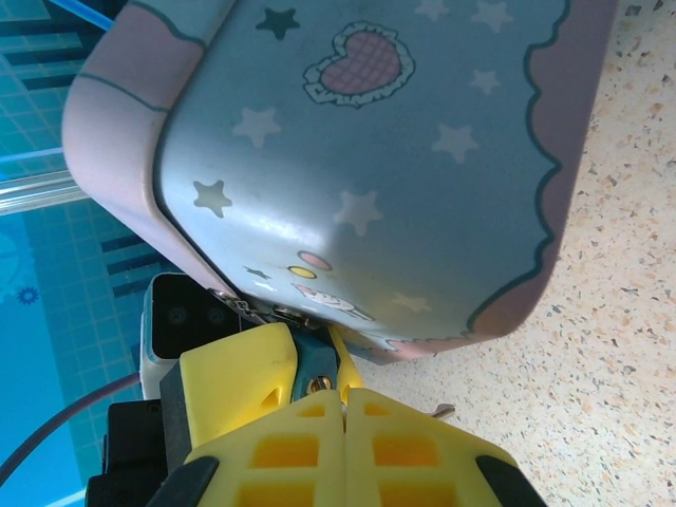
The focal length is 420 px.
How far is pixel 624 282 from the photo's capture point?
161 mm

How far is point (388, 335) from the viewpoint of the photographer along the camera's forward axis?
0.339 ft

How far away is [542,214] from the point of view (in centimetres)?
6.1

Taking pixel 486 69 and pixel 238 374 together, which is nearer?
pixel 486 69

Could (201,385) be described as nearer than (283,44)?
No

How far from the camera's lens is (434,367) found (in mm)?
332

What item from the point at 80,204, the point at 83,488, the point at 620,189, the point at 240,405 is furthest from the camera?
the point at 80,204

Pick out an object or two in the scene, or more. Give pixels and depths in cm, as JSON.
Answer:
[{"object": "padlock", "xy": [313, 364], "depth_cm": 11.4}]

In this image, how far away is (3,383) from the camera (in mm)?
635

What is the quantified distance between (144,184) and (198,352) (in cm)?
7.3

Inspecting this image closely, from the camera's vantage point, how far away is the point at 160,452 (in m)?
0.152

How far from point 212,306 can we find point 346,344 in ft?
0.290

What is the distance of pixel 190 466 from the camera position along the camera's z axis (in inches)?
2.44

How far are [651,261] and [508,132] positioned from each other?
12.5cm

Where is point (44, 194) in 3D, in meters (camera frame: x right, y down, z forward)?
(-0.514, -0.110, 0.714)

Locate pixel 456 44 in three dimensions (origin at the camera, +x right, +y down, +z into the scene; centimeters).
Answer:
(1.9, -3.4, 6.6)

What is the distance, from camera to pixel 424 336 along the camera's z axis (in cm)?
8.8

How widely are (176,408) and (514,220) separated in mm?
112
